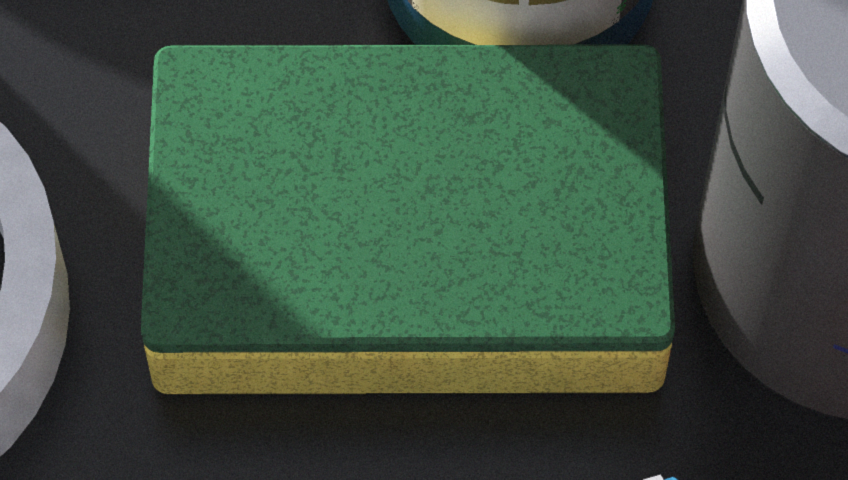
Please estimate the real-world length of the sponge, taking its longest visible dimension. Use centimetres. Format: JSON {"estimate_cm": 10.6}
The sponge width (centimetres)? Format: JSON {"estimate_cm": 7.3}
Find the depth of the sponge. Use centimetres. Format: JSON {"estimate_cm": 53.4}
